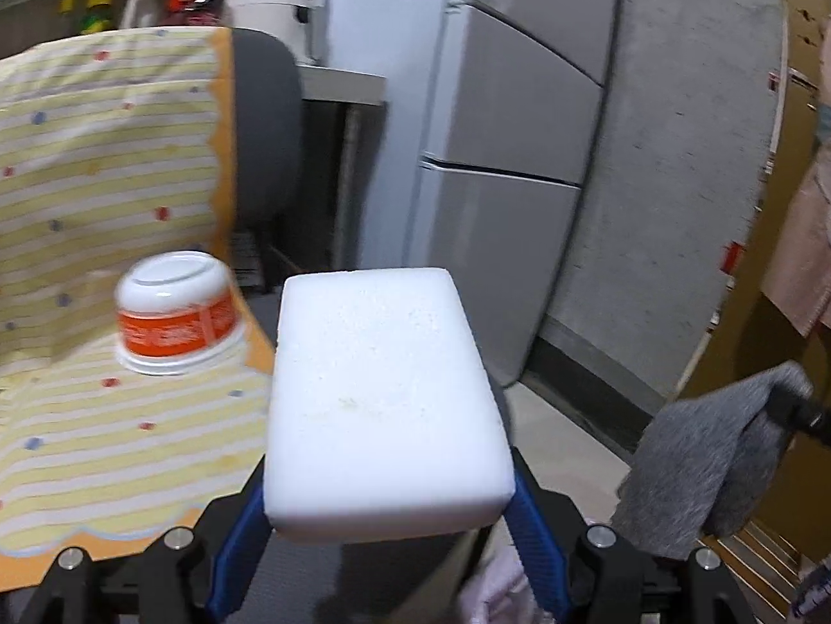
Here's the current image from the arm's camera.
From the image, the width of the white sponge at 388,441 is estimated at 2.4 in.
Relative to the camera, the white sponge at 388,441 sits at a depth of 3.8 in.
